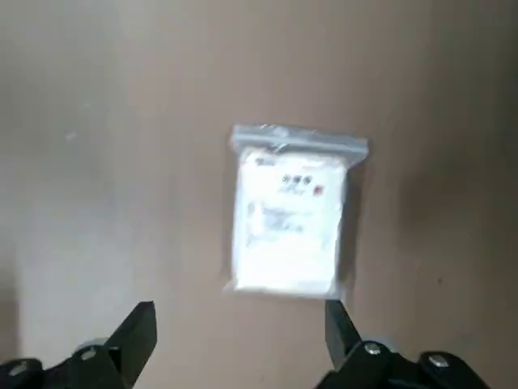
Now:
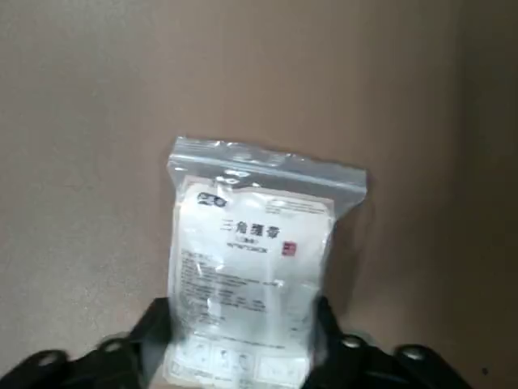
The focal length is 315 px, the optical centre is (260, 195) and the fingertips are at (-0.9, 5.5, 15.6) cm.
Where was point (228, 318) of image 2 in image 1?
[280, 239]
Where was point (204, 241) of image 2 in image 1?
[260, 189]
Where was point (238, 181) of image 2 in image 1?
[281, 149]
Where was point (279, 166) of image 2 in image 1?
[308, 138]
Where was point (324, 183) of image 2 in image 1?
[339, 148]
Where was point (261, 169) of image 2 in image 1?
[295, 140]
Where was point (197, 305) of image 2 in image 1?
[258, 232]
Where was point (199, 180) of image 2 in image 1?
[255, 150]
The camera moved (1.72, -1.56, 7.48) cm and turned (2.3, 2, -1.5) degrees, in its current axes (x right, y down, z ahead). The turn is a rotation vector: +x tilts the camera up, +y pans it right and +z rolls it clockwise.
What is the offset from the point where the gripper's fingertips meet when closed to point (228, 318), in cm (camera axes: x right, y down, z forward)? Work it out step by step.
Match in image 1: (280, 239)
Lens distortion: small
Without the rotation = (280, 239) rotated by (-2.3, -2, 1.5) degrees = (268, 252)
Parallax in y = 252 − 318 = -66 px
Pixels from centre = 252 − 195 = 57 px
Depth = (focal length × move down − pixels from centre × move ahead) / parallax = (315 × (-1.56) − 57 × 7.48) / (-66) = (-491.4 − 426.36) / (-66) = -917.76 / (-66) = 13.9 cm
Right of the camera = (x − centre x) × depth / focal length = (228 − 260) × 13.9 / 315 = -1.4 cm
Down from the camera = (y − centre y) × depth / focal length = (318 − 195) × 13.9 / 315 = 5.4 cm
Offset = (right, down, depth) − fingertips = (-1.4, 5.4, 13.9) − (-0.9, 5.5, 15.6) = (-0.5, -0.1, -1.7) cm
Is that point where the fingertips would close? yes
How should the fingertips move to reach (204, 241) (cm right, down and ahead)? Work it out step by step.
Match in image 1: (260, 189)
Lens distortion: small
Without the rotation = (260, 189) rotated by (-2.3, -2, 1.5) degrees = (249, 202)
Parallax in x = 249 − 204 = 45 px
Pixels from centre = 249 − 260 = -11 px
Depth = (focal length × move right − pixels from centre × move ahead) / parallax = (315 × 1.72 − (-11) × 7.48) / 45 = (541.8 − (-82.28)) / 45 = 624.08 / 45 = 13.9 cm
Right of the camera = (x − centre x) × depth / focal length = (204 − 260) × 13.9 / 315 = -2.5 cm
Down from the camera = (y − centre y) × depth / focal length = (241 − 195) × 13.9 / 315 = 2.0 cm
Offset = (right, down, depth) − fingertips = (-2.5, 2.0, 13.9) − (-0.9, 5.5, 15.6) = (-1.6, -3.5, -1.7) cm
Is that point where the fingertips would close? no
